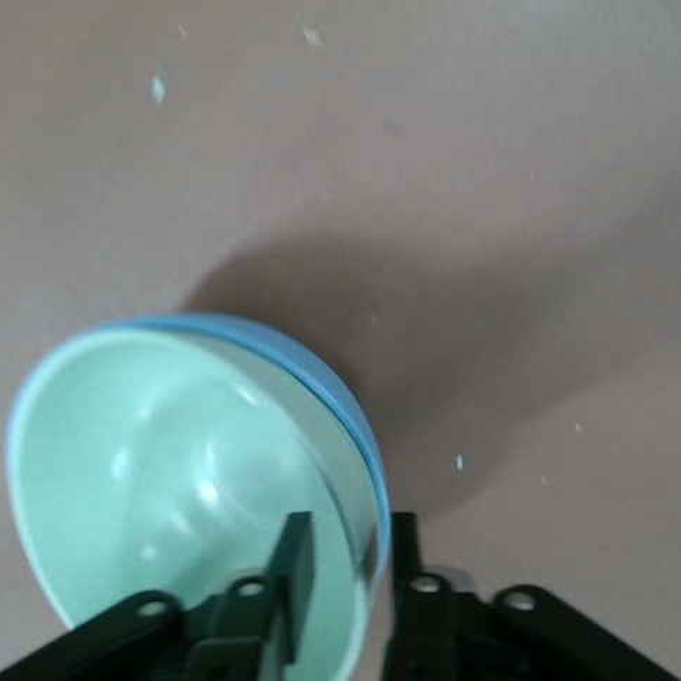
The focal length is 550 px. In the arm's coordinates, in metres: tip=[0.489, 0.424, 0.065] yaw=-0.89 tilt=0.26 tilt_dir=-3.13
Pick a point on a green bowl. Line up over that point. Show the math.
Green bowl: pixel (172, 454)
Where the gripper would land: (381, 448)
Gap right in the picture: about -0.073 m
Gap up in the picture: about 0.007 m
Picture right, in the arm's axes = (cos(yaw), sin(yaw)) = (cos(-0.89), sin(-0.89)) = (0.629, -0.777)
Picture up, in the arm's axes = (-sin(yaw), cos(yaw)) = (0.777, 0.629)
Move = gap right * picture right + gap up * picture up = -0.073 * (0.629, -0.777) + 0.007 * (0.777, 0.629) = (-0.040, 0.061) m
New position = tip + move = (0.489, 0.424) + (-0.040, 0.061) = (0.449, 0.485) m
Distance to move = sqrt((-0.040)^2 + 0.061^2) = 0.073 m
Lined up before moving (within 0.02 m)? 0.073 >= 0.02, so no
